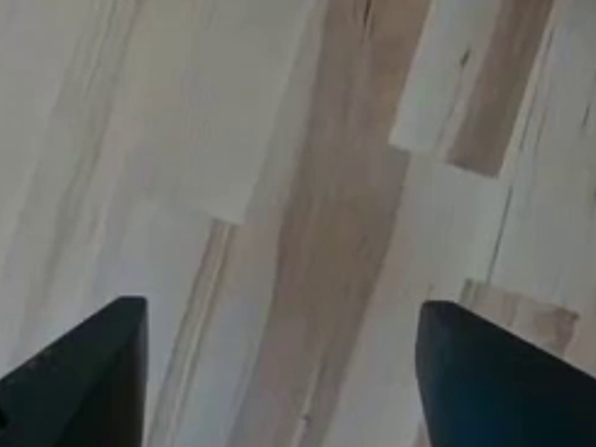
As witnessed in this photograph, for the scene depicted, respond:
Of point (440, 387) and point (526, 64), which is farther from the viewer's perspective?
point (526, 64)

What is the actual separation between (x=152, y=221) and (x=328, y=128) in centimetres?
8.0

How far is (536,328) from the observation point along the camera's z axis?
314 mm

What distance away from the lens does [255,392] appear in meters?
0.316

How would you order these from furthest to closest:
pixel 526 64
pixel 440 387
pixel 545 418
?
1. pixel 526 64
2. pixel 440 387
3. pixel 545 418

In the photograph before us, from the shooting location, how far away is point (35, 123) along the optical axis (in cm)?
31.8

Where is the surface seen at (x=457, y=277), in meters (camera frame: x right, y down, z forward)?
(0.061, 0.021, 0.314)

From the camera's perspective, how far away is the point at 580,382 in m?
0.082

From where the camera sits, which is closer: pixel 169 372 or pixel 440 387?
pixel 440 387

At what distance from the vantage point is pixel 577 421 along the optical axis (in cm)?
7.3

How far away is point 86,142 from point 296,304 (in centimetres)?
10.7

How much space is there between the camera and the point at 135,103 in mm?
317

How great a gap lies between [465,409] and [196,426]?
0.790 feet

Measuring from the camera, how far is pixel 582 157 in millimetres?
313

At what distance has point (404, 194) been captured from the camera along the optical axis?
31.5 cm

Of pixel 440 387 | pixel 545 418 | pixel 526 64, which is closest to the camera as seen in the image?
pixel 545 418

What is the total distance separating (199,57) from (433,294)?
132 millimetres

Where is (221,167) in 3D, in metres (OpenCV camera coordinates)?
(-0.032, -0.023, 0.316)

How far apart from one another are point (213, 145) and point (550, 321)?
147 mm

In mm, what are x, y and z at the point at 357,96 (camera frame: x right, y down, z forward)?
(23, -50, 315)

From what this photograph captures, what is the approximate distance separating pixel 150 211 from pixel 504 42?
0.154 m

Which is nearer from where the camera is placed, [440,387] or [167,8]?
[440,387]

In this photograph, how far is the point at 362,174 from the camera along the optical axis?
31.5cm
